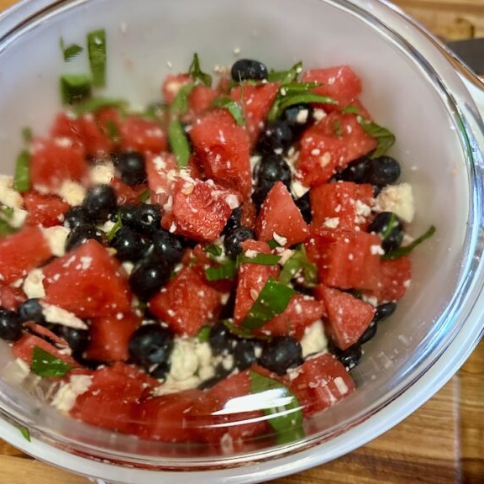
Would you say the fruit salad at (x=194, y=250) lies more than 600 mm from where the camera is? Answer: No
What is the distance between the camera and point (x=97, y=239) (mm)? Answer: Approximately 301 mm
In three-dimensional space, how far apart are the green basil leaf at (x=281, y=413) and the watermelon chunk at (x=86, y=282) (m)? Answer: Approximately 0.085 m
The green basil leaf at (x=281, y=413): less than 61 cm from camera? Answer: Yes
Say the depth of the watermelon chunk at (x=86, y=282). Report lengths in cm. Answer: Approximately 29.0 cm
